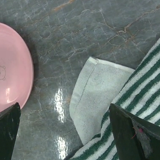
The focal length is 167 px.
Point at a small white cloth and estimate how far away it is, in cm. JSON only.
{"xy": [99, 98], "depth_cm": 27.8}
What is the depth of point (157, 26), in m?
0.250
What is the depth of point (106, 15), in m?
0.275
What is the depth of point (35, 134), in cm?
34.2
